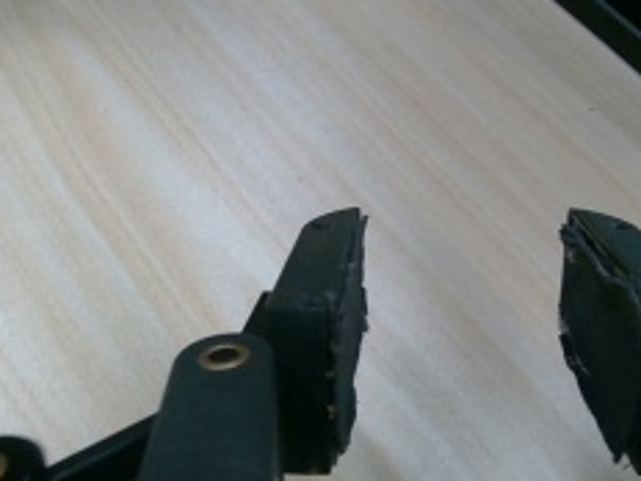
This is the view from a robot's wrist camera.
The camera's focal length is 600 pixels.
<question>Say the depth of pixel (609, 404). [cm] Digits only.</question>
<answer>7.9</answer>
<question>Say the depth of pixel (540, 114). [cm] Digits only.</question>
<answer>20.5</answer>
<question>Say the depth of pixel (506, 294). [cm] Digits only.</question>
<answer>16.6</answer>
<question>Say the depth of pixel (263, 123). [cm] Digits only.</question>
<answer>18.7</answer>
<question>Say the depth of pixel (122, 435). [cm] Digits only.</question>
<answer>7.2</answer>
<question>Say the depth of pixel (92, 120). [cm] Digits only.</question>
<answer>17.9</answer>
